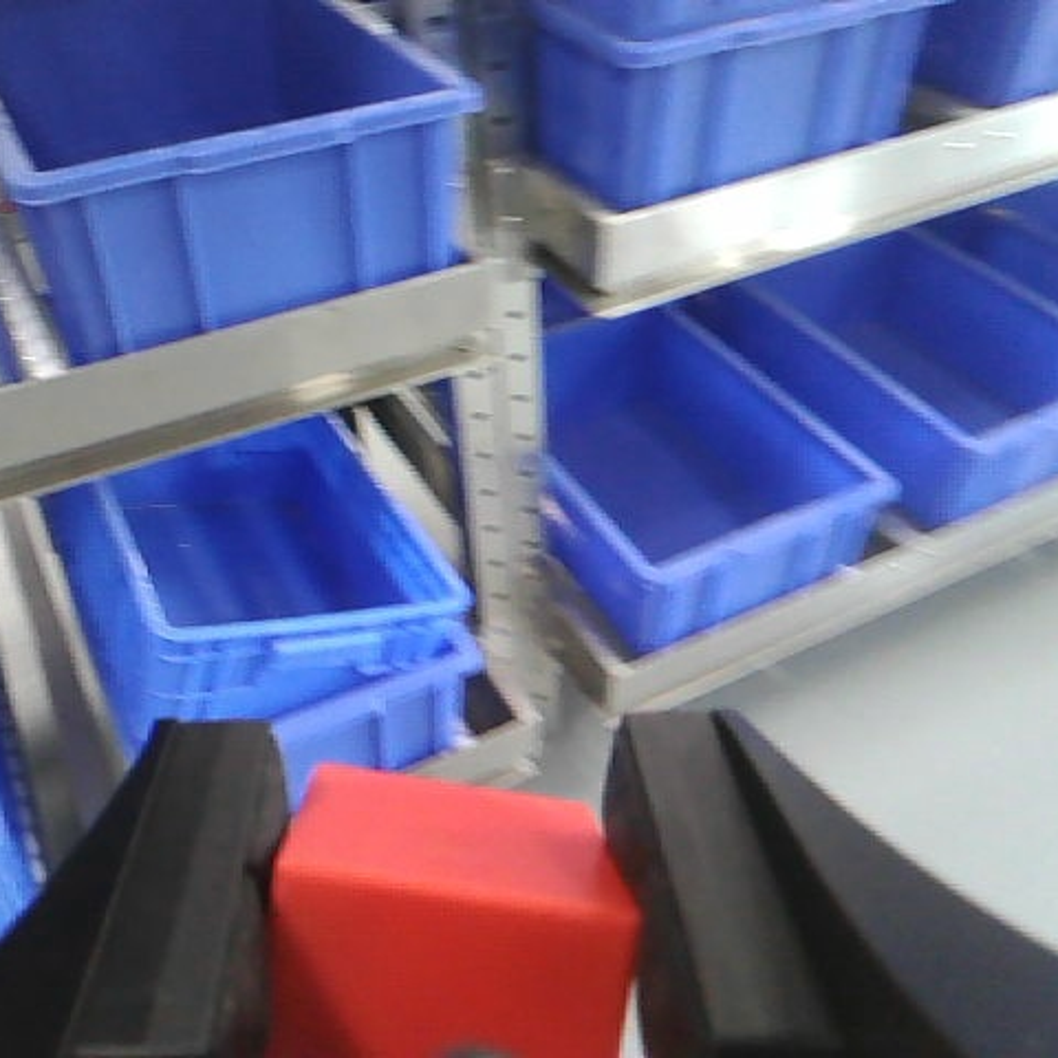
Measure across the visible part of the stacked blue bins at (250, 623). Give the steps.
True size: about 40.1 cm
Opposite edges: (97, 670), (451, 562)
Apparent size = sqrt((451 - 97)^2 + (670 - 562)^2) = 370 px
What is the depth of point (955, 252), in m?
1.693
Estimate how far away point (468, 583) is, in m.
1.326
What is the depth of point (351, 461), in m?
1.282
